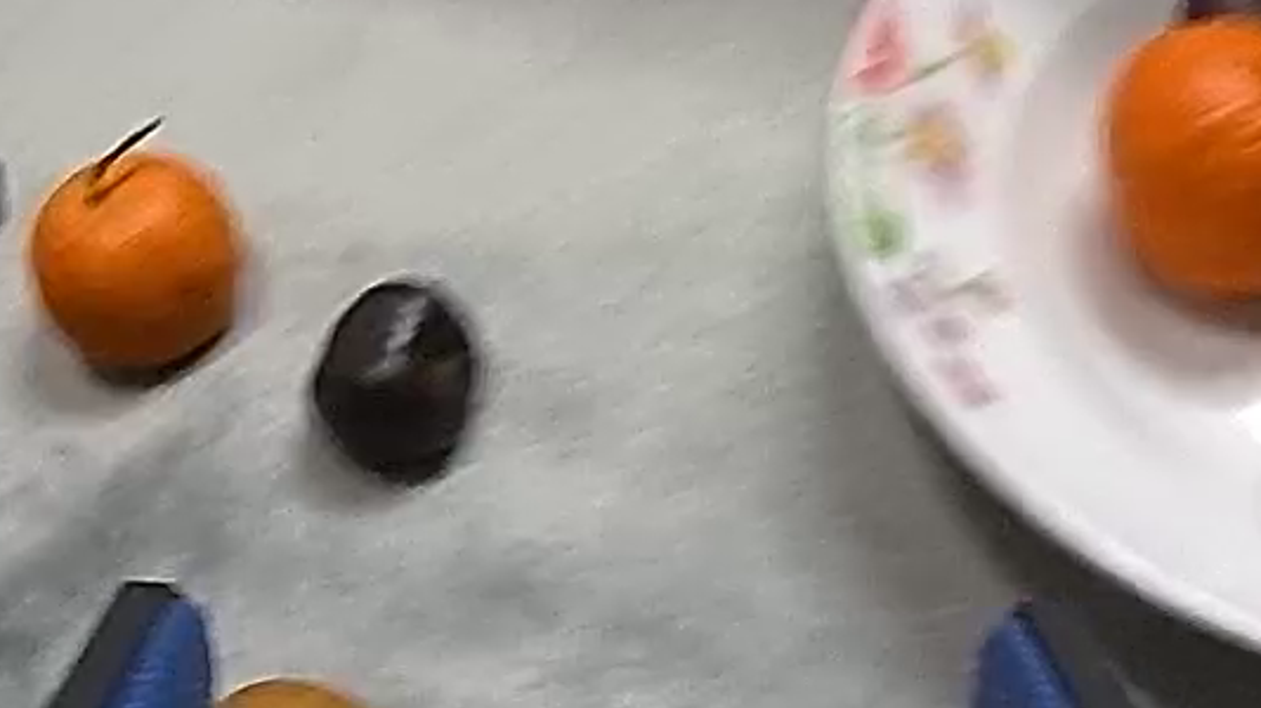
(1) I want a half-size crop that excludes the dark fruit seen at (393, 390). Which half do I discard, left or right?
Solution: left
(2) Suppose the dark fruit seen at (393, 390) gets bumped leftward in the photo. Does that move it toward the centre?
Solution: no
